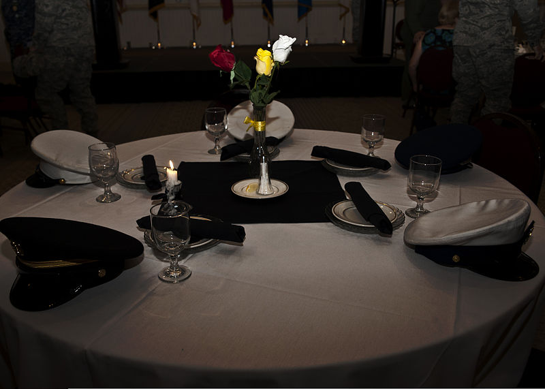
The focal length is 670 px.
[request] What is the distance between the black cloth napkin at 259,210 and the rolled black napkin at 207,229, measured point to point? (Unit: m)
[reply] roughly 0.24 meters
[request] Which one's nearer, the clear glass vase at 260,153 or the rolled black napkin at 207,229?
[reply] the rolled black napkin
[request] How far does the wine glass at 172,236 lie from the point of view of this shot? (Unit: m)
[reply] roughly 1.33 meters
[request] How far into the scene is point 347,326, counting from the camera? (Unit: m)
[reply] roughly 1.23 meters
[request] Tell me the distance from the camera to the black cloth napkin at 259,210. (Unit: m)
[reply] roughly 1.63 meters
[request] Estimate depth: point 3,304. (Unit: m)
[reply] roughly 1.28 meters
